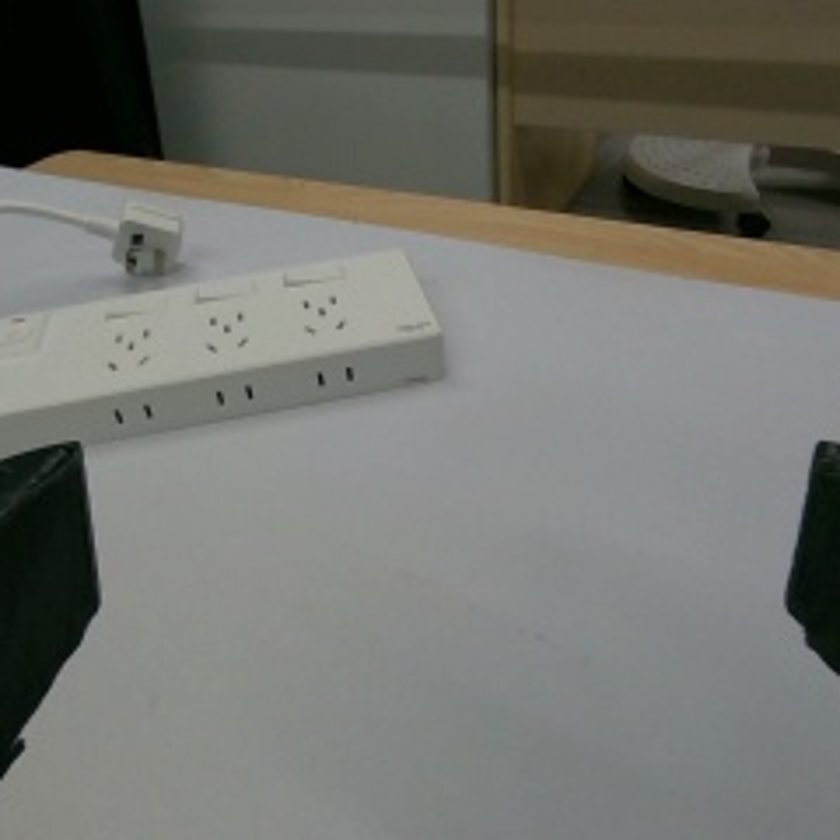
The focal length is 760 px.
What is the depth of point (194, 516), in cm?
28.8
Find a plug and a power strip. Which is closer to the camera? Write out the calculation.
Plug: pixel (148, 229), depth ~ 42.6 cm
Power strip: pixel (166, 358), depth ~ 33.2 cm
Depths: 33.2 < 42.6
Answer: power strip
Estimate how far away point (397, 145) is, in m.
1.63
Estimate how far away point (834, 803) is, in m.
0.18
